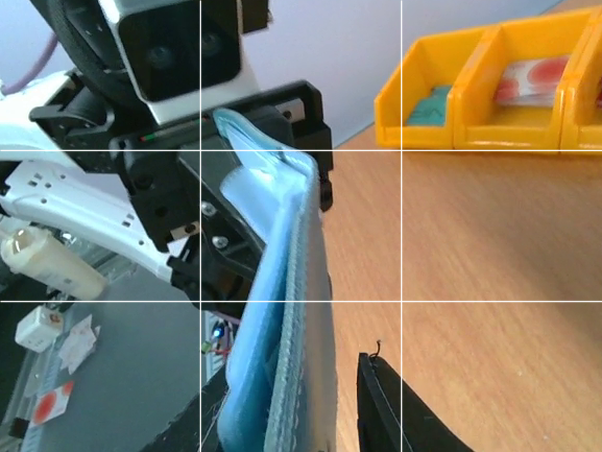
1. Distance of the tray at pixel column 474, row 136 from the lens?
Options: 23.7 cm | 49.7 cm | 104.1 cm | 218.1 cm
49.7 cm
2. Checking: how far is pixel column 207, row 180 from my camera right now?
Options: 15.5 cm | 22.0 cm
15.5 cm
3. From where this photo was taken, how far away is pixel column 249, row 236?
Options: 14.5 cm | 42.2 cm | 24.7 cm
14.5 cm
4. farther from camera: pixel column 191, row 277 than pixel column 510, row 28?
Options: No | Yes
No
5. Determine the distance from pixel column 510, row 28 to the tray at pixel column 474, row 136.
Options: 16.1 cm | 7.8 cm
16.1 cm
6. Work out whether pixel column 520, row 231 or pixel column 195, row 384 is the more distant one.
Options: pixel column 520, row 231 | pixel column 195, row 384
pixel column 195, row 384
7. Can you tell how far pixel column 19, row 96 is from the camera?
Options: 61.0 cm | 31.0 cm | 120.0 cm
31.0 cm
